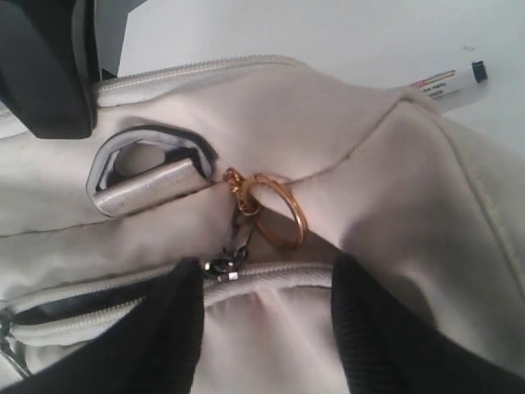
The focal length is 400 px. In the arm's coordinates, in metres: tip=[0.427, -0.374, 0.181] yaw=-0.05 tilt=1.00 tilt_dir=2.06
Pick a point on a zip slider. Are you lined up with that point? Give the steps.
Zip slider: at (223, 267)
Spot straight below the gripper: (288, 292)
Gap right in the picture ≈ -0.019 m
Gap up in the picture ≈ 0.009 m
Picture right, in the arm's axes = (cos(yaw), sin(yaw)) = (cos(-0.05), sin(-0.05)) = (0.999, -0.050)
Picture up, in the arm's axes = (-sin(yaw), cos(yaw)) = (0.050, 0.999)
Move = gap right × picture right + gap up × picture up = -0.019 × (0.999, -0.050) + 0.009 × (0.050, 0.999) = (-0.019, 0.010) m
New position = tip + move = (0.427, -0.374) + (-0.019, 0.010) = (0.408, -0.364) m
Distance to move = √((-0.019)² + 0.010²) = 0.021 m
Lined up (within 0.02 m)? 0.021 ≥ 0.02, so no
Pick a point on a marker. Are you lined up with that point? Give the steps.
Marker: at (441, 84)
Spot straight below the gripper: (288, 292)
Gap right in the picture ≈ 0.033 m
Gap up in the picture ≈ 0.150 m
Picture right, in the arm's axes = (cos(yaw), sin(yaw)) = (cos(-0.05), sin(-0.05)) = (0.999, -0.050)
Picture up, in the arm's axes = (-sin(yaw), cos(yaw)) = (0.050, 0.999)
Move = gap right × picture right + gap up × picture up = 0.033 × (0.999, -0.050) + 0.150 × (0.050, 0.999) = (0.040, 0.148) m
New position = tip + move = (0.427, -0.374) + (0.040, 0.148) = (0.467, -0.226) m
Distance to move = √(0.040² + 0.148²) = 0.153 m
Lined up (within 0.02 m)? 0.153 ≥ 0.02, so no
